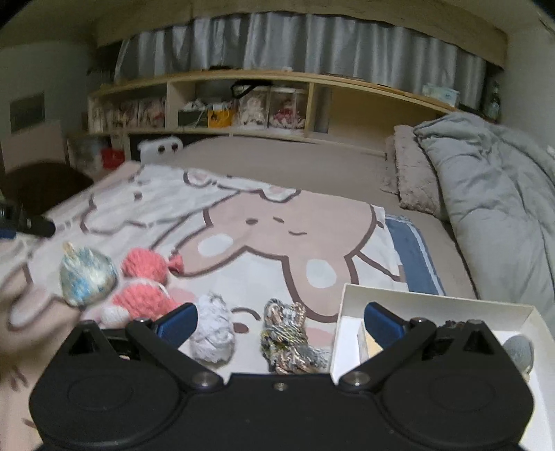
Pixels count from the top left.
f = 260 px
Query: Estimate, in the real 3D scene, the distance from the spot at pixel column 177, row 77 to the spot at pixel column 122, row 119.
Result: 537 mm.
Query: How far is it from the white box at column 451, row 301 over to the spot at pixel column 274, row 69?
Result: 1342 mm.
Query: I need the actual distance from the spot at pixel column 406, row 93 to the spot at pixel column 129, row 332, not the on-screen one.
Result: 1124 mm.
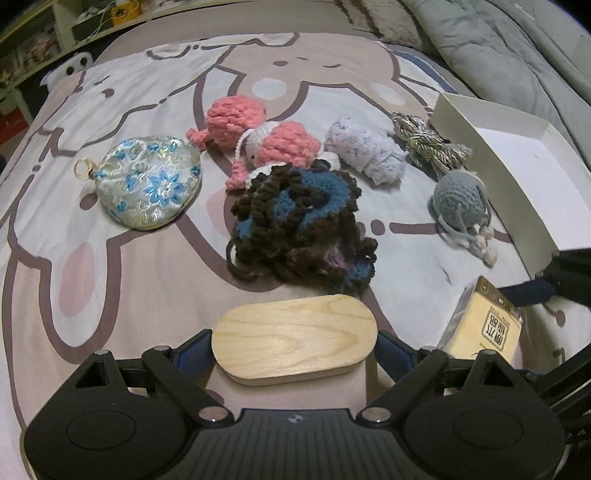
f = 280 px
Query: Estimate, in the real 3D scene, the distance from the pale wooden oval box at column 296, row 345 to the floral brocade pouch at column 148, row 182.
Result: 156 mm.
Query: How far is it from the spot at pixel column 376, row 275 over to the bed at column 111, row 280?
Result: 188 mm.
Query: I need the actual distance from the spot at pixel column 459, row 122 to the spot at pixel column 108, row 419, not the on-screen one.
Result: 368 mm.
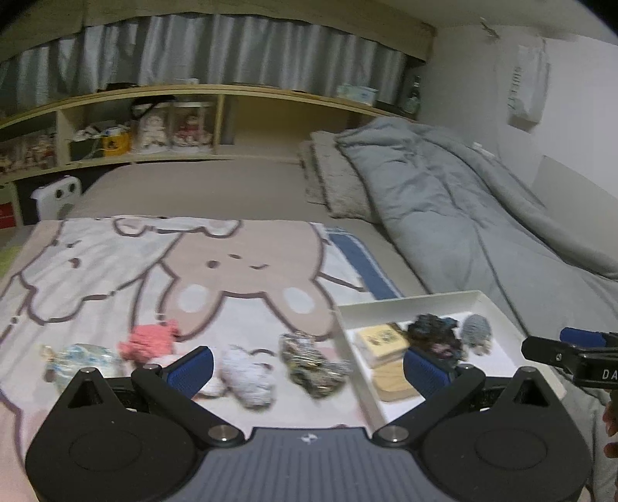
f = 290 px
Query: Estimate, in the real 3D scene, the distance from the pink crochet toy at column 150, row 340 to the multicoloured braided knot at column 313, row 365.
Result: 194 mm.
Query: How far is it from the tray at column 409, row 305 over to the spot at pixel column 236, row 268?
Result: 304 mm.
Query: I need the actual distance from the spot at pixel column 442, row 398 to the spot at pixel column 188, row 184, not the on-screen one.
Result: 899 mm.
